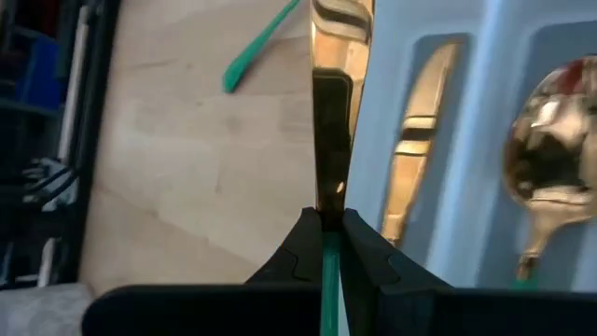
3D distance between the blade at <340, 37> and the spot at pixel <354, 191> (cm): 13.1
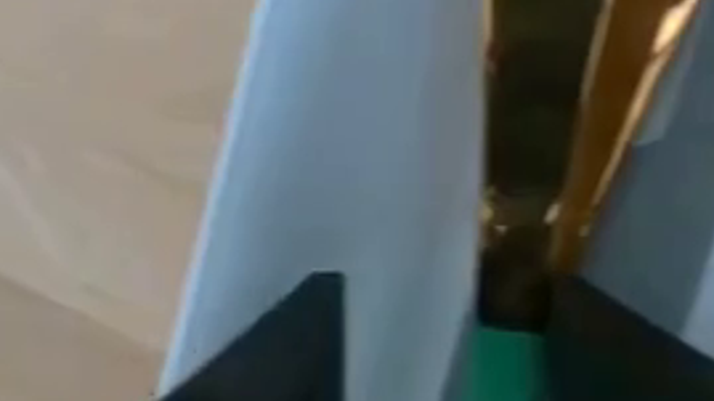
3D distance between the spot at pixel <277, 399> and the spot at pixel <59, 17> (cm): 12.6
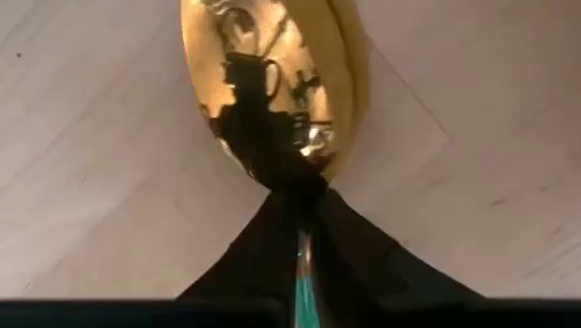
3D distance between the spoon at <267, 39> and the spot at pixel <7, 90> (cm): 6.0
